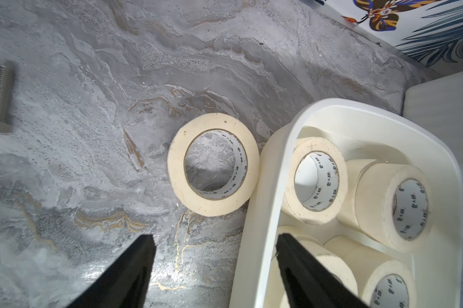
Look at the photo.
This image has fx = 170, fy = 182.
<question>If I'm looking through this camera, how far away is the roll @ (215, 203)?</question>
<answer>Around 8.1 in.</answer>
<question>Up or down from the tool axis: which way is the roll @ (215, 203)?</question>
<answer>Down.</answer>
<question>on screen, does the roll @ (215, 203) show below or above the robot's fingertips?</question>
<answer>Above.</answer>
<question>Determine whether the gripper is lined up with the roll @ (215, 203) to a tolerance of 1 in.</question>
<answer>No.</answer>
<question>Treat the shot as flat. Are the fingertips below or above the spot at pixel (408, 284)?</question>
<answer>Above.</answer>
